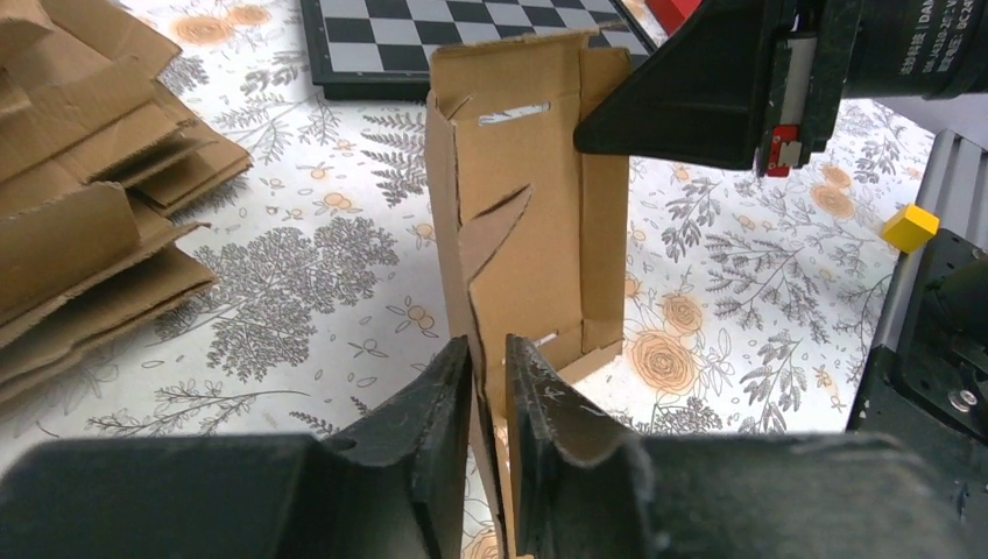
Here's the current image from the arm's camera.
<question>Which direction, left or right, aligns the end effector with the small brown kraft cardboard box at pixel (529, 198)?</question>
<answer>Right</answer>
<question>am i left of the chessboard at pixel (372, 37)
Yes or no?</question>
<answer>No</answer>
<question>In the direction the gripper is pointing, how far off is the chessboard at pixel (372, 37)? Roughly is fine.</question>
<answer>0.31 m</answer>
